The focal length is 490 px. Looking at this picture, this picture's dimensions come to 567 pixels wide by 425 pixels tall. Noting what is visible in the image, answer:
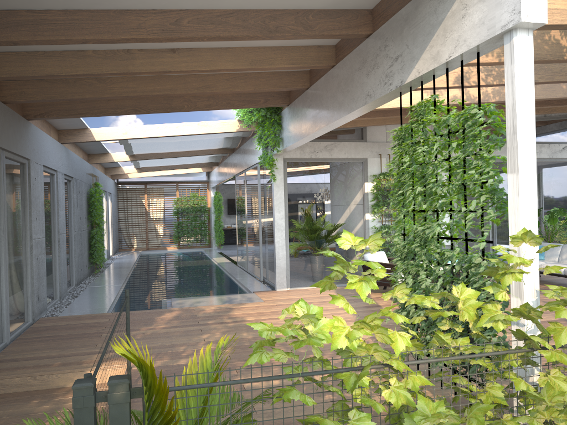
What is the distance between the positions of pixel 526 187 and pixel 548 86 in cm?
669

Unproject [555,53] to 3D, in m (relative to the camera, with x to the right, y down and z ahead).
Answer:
(3.21, -1.88, 5.79)

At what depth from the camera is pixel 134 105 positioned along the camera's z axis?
25.8 ft

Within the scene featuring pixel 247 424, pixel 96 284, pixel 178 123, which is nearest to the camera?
pixel 247 424

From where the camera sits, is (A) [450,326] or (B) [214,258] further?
(B) [214,258]

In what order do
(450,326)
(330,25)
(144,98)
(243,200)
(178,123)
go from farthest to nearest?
(243,200)
(178,123)
(144,98)
(330,25)
(450,326)

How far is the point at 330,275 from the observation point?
242 centimetres

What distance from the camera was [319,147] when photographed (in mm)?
9995

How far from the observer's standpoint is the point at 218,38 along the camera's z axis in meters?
4.81

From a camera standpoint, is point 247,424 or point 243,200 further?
point 243,200

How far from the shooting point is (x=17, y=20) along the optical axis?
14.2 feet

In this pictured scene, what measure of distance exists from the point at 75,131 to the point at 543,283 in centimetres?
996

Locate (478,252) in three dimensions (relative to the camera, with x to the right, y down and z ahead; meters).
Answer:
(1.46, 0.30, 3.67)

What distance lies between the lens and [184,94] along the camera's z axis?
6.95 m

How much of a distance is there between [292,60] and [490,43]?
3.09m

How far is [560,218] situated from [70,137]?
11.0 meters

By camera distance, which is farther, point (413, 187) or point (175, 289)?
point (175, 289)

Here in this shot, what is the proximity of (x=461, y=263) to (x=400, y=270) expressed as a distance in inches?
36.5

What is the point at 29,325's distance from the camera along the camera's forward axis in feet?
23.8

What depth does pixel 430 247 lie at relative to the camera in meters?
4.20

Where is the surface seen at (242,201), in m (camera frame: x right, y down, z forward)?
(-1.15, -0.32, 13.70)

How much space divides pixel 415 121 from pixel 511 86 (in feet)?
4.06

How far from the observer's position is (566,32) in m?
5.82
